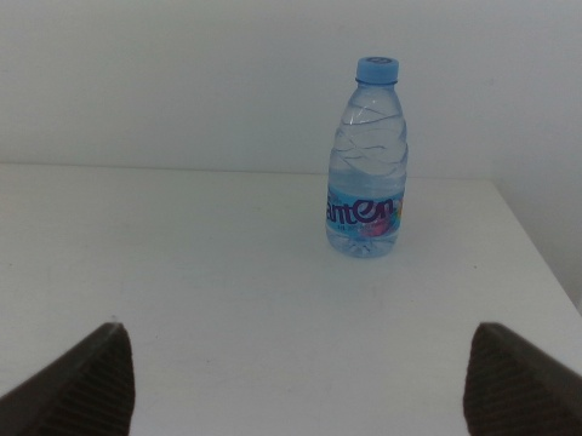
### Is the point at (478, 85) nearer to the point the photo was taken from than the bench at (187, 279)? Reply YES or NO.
NO

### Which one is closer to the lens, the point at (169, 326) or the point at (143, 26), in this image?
point at (169, 326)

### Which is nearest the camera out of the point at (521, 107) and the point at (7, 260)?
point at (7, 260)

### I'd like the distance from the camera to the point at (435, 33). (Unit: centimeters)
56.6

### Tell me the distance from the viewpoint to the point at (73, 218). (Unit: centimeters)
52.2

